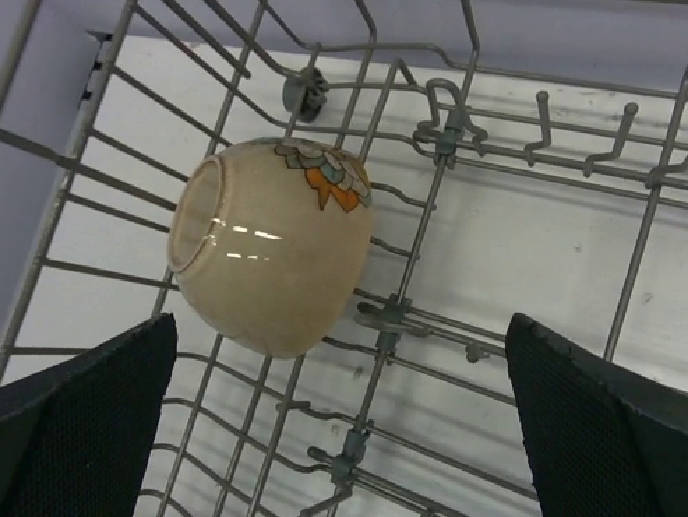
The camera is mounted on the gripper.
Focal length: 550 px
beige bowl position in the image:
x=270, y=243
